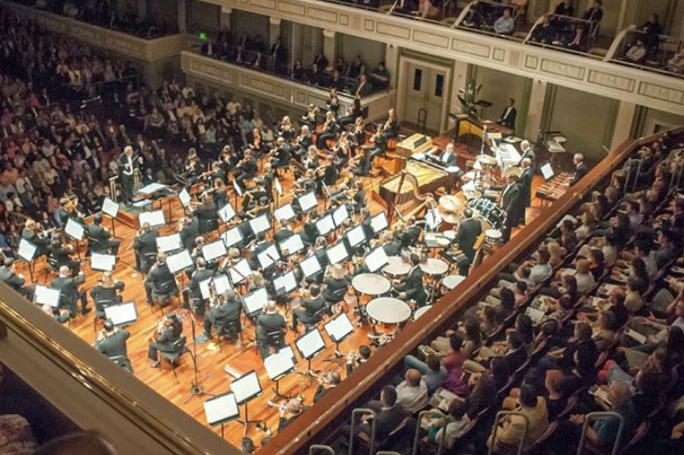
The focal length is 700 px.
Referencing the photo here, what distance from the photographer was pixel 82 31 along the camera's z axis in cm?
2156

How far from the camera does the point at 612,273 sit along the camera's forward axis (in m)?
8.01

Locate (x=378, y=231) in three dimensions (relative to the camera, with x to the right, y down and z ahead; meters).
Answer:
(0.57, 0.06, 10.88)

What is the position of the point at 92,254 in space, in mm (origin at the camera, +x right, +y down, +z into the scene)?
(-3673, 393, 10332)

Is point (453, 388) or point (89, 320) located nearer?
point (453, 388)

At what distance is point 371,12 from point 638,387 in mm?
12143

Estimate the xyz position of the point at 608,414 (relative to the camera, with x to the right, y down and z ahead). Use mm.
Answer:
(1757, 1226, 4748)

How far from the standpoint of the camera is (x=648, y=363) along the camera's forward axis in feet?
17.6

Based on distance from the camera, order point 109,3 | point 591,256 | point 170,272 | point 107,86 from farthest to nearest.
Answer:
point 109,3 > point 107,86 > point 170,272 > point 591,256

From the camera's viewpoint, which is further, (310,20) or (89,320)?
(310,20)

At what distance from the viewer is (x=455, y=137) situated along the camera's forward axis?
51.2 ft

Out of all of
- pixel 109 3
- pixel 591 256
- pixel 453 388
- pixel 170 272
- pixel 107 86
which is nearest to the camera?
pixel 453 388

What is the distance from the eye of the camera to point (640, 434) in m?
5.01

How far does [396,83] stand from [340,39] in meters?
2.12

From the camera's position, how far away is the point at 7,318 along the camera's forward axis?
7.13 feet

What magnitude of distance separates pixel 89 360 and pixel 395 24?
14.3 m

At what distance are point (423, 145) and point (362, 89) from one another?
97.3 inches

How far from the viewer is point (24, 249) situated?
10275 mm

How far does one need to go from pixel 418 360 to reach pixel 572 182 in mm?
7248

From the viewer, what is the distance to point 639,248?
26.0 ft

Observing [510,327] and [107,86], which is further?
[107,86]

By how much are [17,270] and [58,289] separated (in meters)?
2.40

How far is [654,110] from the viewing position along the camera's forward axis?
46.4 feet
